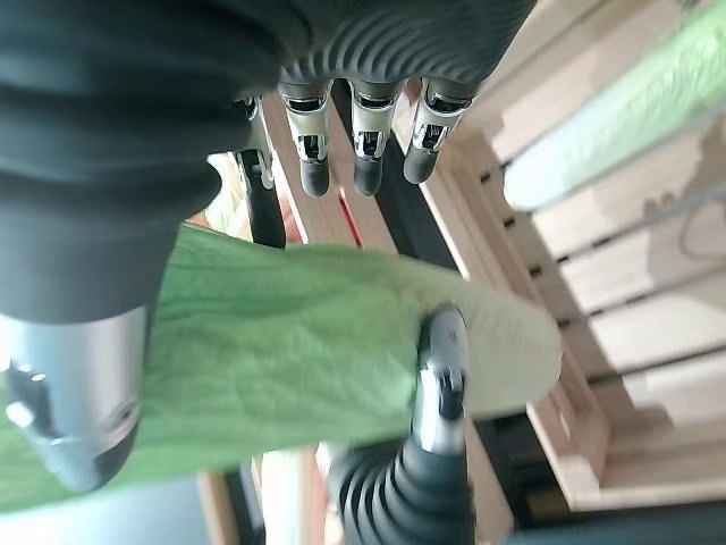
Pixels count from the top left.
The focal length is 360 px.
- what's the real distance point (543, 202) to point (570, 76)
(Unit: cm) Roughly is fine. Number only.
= 17
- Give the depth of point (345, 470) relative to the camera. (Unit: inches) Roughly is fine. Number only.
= 7
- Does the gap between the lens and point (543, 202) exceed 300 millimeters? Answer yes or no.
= Yes.
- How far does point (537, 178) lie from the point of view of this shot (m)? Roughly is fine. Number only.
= 0.45
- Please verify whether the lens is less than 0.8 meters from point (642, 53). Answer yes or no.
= Yes.
